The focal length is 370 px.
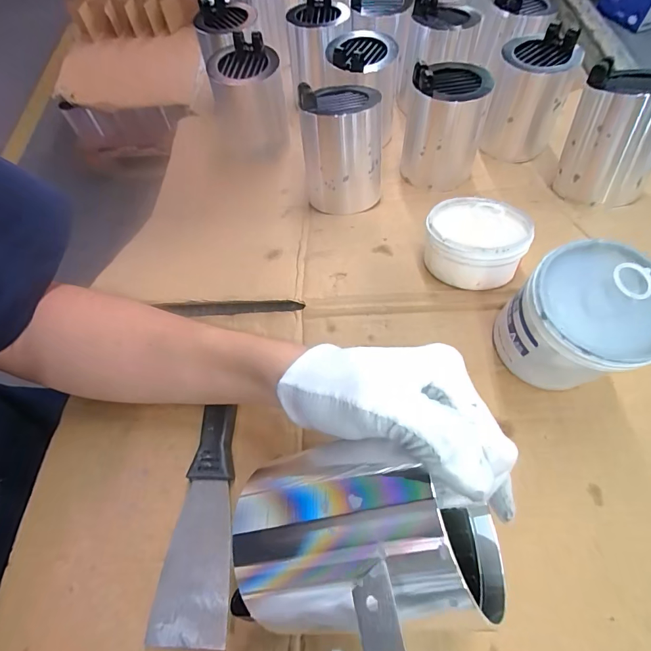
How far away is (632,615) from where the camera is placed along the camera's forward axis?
0.218 m

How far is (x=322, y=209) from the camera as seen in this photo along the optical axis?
44.8 cm

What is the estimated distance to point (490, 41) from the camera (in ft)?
1.670

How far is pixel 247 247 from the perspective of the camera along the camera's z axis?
400 mm

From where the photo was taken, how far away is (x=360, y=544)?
0.171m

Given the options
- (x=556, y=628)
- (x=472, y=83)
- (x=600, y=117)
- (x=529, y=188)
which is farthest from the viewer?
(x=529, y=188)

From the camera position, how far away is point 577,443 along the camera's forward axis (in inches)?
10.49

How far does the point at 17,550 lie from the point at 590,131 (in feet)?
2.034

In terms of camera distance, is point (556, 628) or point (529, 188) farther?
point (529, 188)

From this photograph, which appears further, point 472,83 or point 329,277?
point 472,83

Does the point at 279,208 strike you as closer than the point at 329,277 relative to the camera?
No

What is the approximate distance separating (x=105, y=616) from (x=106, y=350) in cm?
16.6

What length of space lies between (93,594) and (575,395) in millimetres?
362

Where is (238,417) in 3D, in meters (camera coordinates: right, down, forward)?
(-0.067, 0.071, 0.288)

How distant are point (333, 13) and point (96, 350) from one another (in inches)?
20.94

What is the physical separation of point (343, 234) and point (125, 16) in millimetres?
2031

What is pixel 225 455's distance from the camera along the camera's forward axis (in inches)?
10.33

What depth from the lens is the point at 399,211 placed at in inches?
17.59

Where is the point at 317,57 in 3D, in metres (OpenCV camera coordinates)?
(-0.011, -0.387, 0.543)

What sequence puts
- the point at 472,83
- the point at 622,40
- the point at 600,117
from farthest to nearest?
the point at 622,40 → the point at 472,83 → the point at 600,117

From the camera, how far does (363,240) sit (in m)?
0.389

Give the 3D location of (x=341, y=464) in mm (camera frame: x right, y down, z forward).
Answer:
(8, 70, 186)

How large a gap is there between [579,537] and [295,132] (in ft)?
1.937
